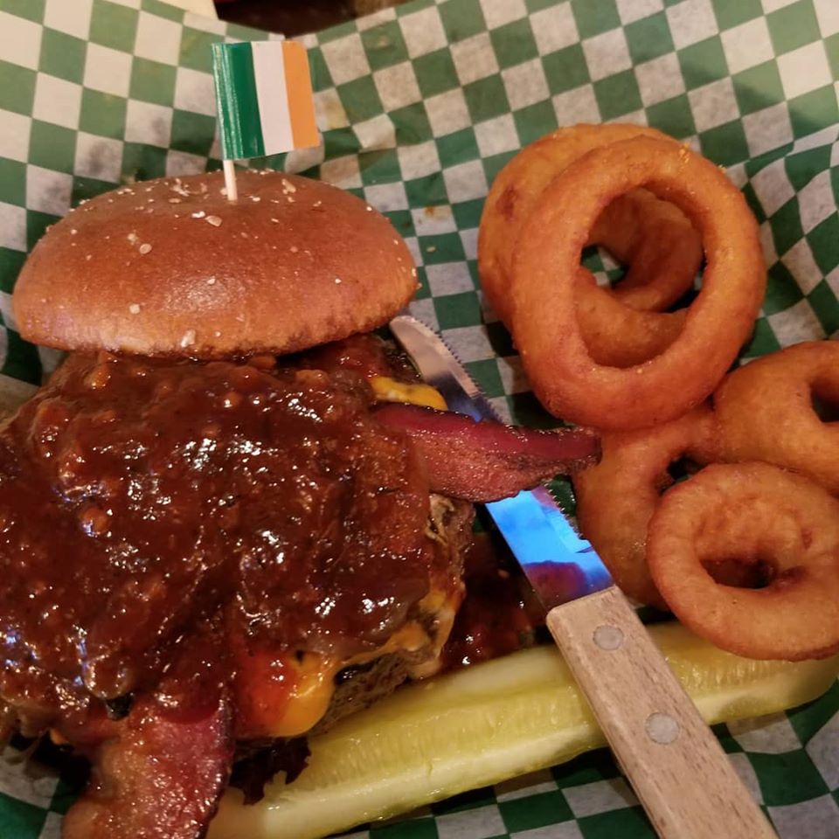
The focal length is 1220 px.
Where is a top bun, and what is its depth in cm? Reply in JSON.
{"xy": [212, 269], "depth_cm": 32.9}
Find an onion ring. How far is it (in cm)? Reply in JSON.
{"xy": [703, 318], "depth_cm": 36.0}
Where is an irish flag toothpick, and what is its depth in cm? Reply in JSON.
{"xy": [261, 100], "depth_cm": 34.2}
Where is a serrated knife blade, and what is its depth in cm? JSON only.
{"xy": [524, 509], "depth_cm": 35.6}
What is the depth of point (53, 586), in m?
0.286
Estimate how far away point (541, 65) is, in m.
0.449
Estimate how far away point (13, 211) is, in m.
0.392
